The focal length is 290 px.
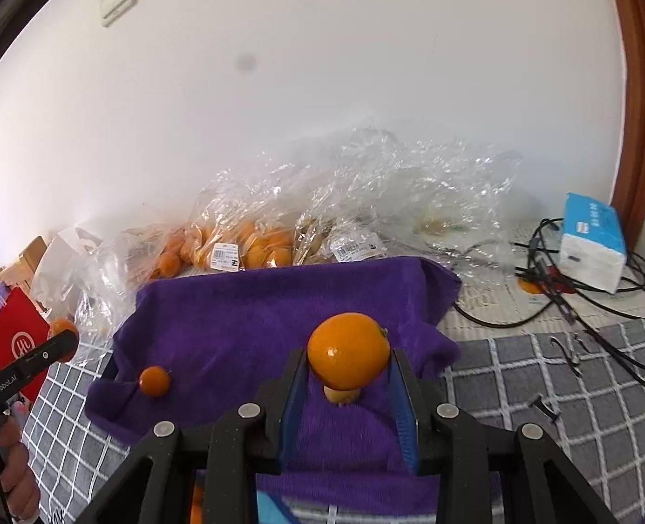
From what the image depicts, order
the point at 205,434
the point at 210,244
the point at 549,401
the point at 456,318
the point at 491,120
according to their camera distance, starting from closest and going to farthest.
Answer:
the point at 205,434
the point at 549,401
the point at 456,318
the point at 491,120
the point at 210,244

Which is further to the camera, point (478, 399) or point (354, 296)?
point (354, 296)

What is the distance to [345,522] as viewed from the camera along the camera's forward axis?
0.427 ft

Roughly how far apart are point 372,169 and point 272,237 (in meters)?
0.15

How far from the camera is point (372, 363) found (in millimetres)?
102

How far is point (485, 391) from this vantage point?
18.1 centimetres

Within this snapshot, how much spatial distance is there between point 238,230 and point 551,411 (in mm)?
406

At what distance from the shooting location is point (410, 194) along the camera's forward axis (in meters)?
0.31

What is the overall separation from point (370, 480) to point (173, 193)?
0.51 meters

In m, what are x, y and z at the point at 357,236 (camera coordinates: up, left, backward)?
(0.028, -0.038, -0.315)

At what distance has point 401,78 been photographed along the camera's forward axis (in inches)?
11.84

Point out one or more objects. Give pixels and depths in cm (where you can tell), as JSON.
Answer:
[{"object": "smooth orange", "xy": [348, 356], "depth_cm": 10.1}, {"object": "red box", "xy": [12, 342]}, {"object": "blue-white box", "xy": [592, 242], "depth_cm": 20.6}]

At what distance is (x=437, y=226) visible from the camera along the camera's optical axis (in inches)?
12.74

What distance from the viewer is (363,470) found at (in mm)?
154

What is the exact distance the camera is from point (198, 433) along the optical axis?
0.223 ft

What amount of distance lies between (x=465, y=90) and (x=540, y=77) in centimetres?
12.0

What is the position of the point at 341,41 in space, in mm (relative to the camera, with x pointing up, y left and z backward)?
(283, -16, -287)
